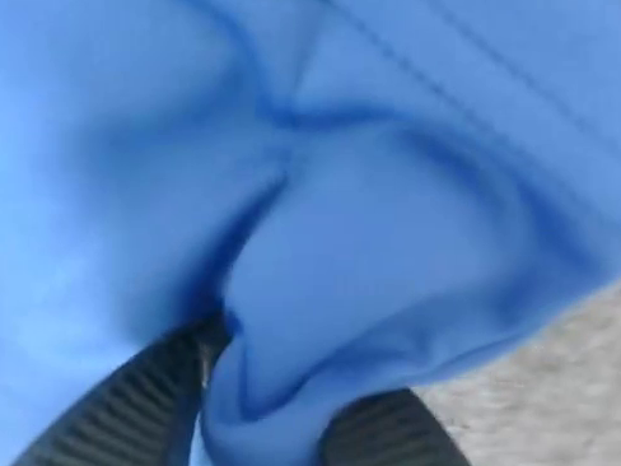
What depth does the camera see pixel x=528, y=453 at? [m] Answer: It's roughly 0.130 m from the lens.
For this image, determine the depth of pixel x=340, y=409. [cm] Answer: Close to 10.0 cm.
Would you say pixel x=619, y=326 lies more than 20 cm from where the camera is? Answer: no
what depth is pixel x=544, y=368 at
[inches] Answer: Roughly 4.8 in from the viewpoint.
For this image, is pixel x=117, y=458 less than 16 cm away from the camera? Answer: yes
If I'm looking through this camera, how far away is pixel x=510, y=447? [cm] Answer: Approximately 13.0 cm.
